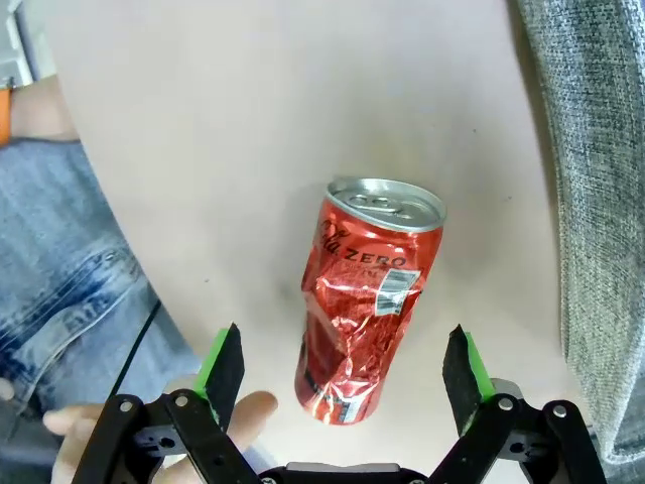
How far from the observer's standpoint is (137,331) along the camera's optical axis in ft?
0.911

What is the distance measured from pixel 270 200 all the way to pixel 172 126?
0.067 meters

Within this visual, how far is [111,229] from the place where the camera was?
0.880ft

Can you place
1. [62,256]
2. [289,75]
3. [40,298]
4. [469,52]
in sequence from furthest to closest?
[62,256]
[40,298]
[289,75]
[469,52]

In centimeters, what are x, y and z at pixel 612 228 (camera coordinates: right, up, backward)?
(10.3, 0.6, -10.3)

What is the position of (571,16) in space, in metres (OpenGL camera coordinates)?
(0.078, 0.073, -0.080)

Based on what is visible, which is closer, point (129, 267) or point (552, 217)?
point (552, 217)

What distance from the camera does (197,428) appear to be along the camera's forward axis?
0.267 feet

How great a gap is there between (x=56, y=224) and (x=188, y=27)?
187mm

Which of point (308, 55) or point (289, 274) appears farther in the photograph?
point (289, 274)

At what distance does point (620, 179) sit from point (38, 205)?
1.137ft

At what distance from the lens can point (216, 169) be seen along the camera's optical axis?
18.3cm

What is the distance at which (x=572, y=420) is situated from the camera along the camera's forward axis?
0.077m

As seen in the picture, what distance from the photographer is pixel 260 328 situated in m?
0.228

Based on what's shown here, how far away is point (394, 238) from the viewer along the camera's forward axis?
0.129 metres

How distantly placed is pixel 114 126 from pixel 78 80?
0.044 m

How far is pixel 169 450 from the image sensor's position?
0.088 m
